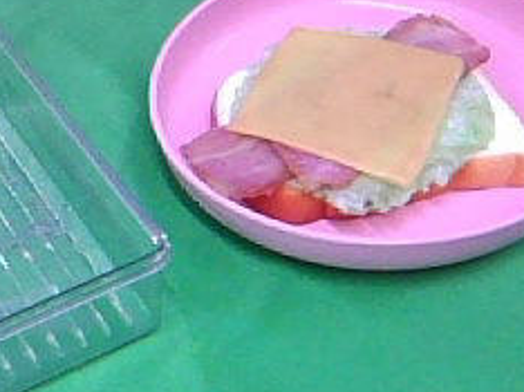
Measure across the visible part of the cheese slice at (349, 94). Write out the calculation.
True size ≈ 9.0 cm
Opposite edges: (262, 65), (442, 125)
Size in pixels = √((442 − 262)² + (125 − 65)²) = 190 px
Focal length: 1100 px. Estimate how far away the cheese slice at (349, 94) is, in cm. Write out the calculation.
Distance from the camera = focal length × true size / size in pixels = 1100 × 9.0 / 190 = 52.1 cm
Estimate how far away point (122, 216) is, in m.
0.456
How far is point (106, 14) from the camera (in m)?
0.614
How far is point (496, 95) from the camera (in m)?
0.514
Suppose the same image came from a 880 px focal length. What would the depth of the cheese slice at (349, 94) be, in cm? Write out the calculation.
Distance from the camera = focal length × true size / size in pixels = 880 × 9.0 / 190 = 41.7 cm
